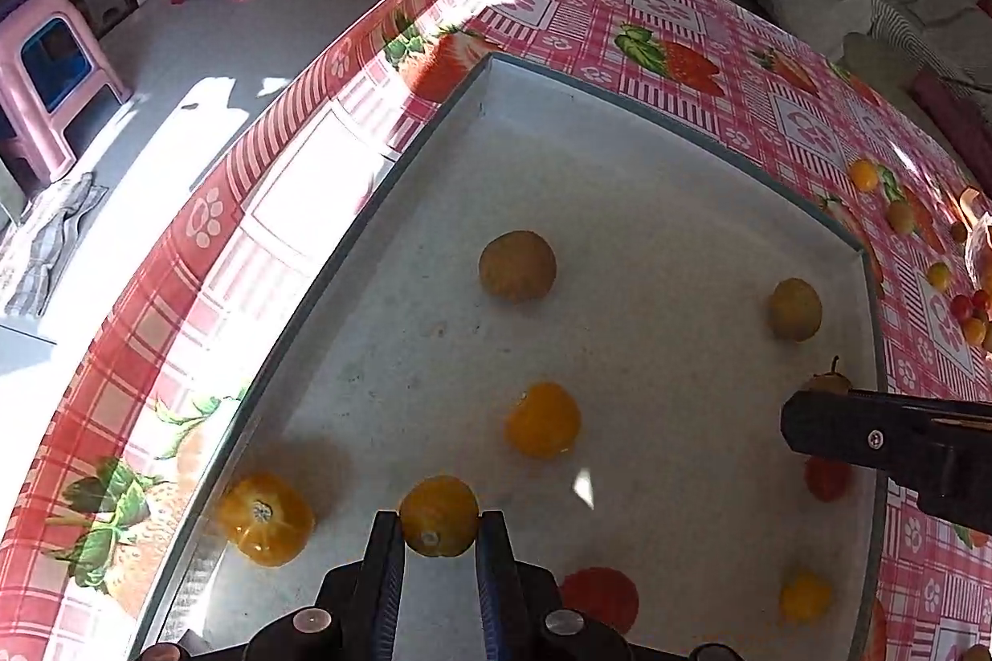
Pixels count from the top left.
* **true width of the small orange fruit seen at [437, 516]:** 19 mm.
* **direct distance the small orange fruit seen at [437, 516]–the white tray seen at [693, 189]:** 195 mm.
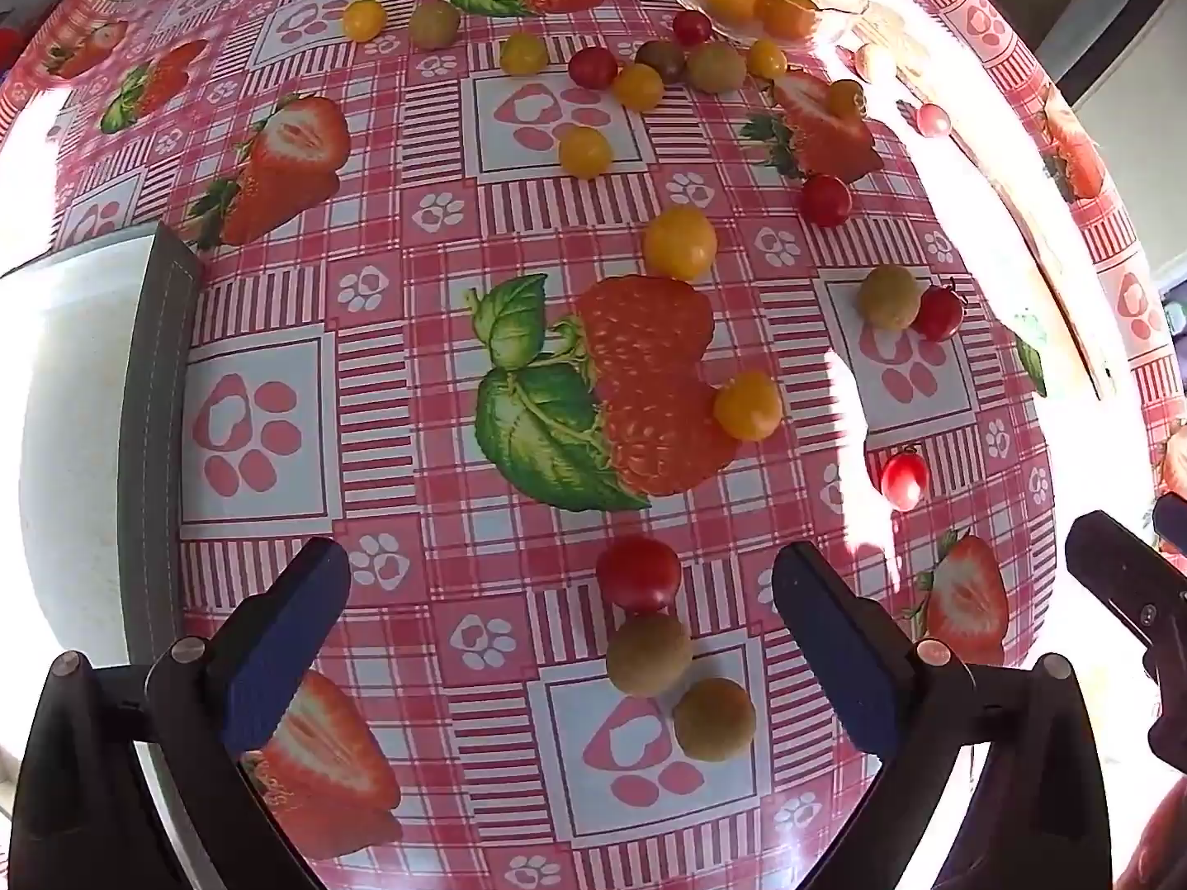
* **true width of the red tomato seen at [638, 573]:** 24 mm.
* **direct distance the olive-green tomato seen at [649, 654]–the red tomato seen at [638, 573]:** 23 mm.
